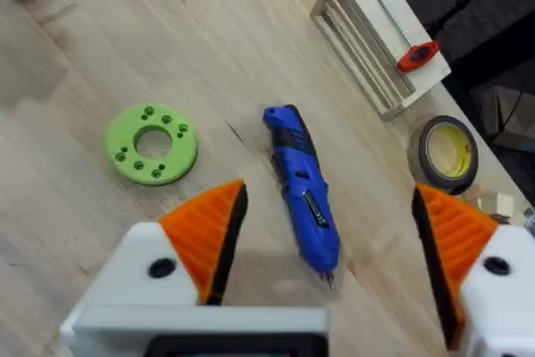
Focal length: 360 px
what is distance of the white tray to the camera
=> 48.6 centimetres
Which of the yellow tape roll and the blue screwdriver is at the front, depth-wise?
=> the blue screwdriver
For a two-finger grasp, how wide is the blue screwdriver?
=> 5.3 centimetres
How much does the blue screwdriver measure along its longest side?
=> 22.7 centimetres
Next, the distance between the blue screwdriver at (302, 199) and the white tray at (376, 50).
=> 23.0 centimetres
